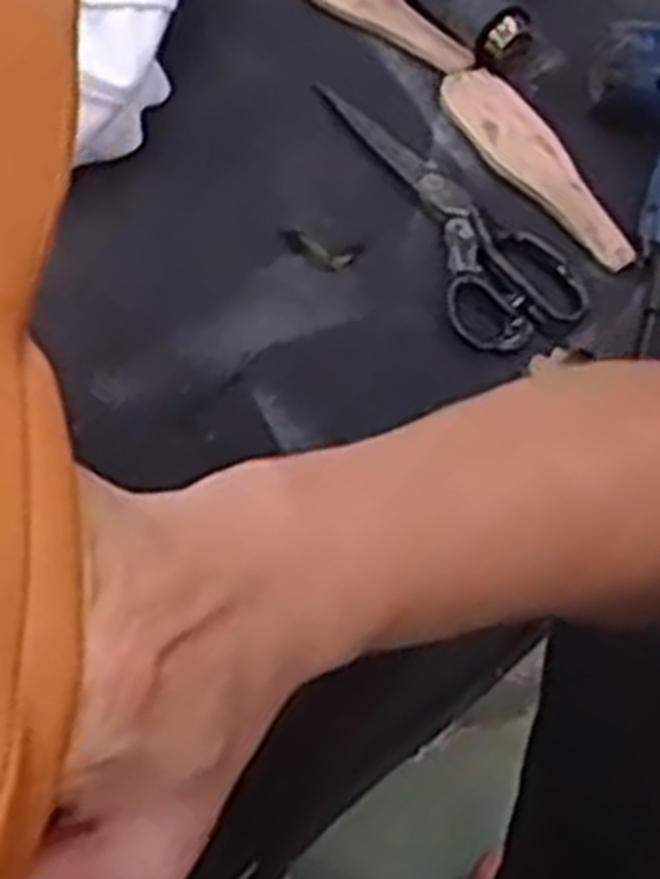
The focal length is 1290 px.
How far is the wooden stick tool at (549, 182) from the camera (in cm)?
92.1
